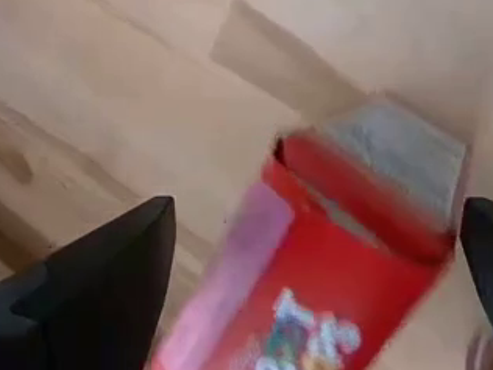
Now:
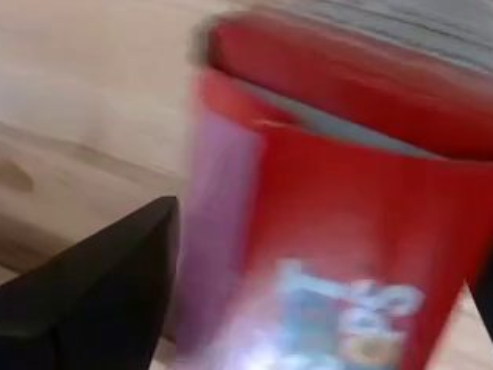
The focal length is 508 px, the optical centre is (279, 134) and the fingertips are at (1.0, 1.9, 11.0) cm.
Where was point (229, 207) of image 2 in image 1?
[258, 251]
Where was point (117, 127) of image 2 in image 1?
[126, 154]
